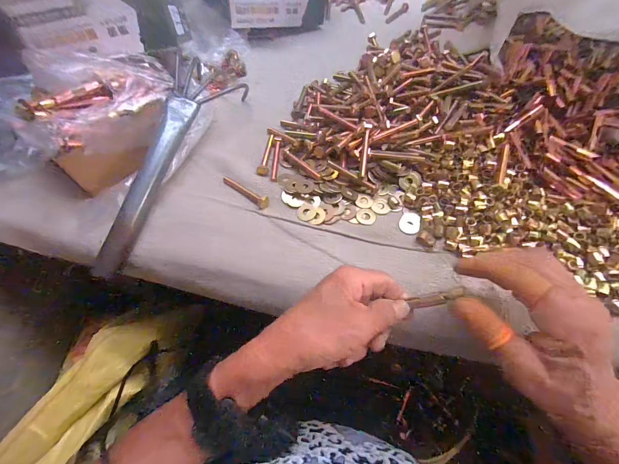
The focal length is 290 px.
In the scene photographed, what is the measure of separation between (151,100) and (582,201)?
472 mm

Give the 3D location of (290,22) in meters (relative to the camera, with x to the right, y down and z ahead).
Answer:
(-0.031, -0.355, 0.494)

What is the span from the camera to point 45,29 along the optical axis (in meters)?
0.309

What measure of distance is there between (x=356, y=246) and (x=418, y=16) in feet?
1.628

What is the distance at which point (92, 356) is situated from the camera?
1.351 feet

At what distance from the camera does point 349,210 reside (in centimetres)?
32.2

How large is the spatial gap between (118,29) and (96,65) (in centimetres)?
7.1

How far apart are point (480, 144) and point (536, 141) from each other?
5.9cm

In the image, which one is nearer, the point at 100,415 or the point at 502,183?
the point at 502,183

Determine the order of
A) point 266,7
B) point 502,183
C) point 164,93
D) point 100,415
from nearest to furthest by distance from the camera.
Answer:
point 502,183
point 164,93
point 100,415
point 266,7

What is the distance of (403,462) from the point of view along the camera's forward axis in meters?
0.266

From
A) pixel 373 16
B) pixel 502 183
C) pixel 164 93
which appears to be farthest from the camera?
pixel 373 16

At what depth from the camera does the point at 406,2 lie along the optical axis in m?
0.551

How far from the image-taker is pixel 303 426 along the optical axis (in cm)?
29.8

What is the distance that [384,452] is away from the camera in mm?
276

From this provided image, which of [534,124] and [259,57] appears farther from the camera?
[259,57]

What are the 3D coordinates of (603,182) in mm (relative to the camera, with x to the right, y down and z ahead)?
(298, -50, 296)

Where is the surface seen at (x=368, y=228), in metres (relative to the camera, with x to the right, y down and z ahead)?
(0.063, -0.003, 0.313)

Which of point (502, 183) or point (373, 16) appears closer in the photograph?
point (502, 183)

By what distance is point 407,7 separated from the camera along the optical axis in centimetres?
54.2

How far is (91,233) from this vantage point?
34.7 cm

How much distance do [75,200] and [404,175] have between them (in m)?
0.374

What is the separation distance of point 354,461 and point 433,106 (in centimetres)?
38.9
